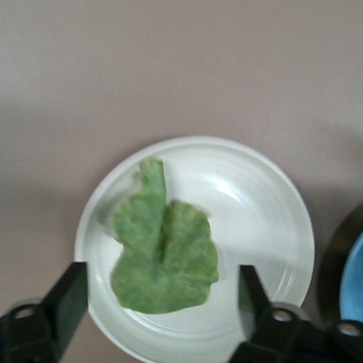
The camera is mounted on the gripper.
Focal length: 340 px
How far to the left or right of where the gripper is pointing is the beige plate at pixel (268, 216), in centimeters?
Right by 8.2 centimeters.
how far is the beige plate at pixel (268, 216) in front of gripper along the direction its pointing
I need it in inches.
5.0 inches.
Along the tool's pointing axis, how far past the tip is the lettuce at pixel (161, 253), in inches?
4.5 inches.
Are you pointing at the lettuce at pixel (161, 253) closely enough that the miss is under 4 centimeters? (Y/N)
Y.
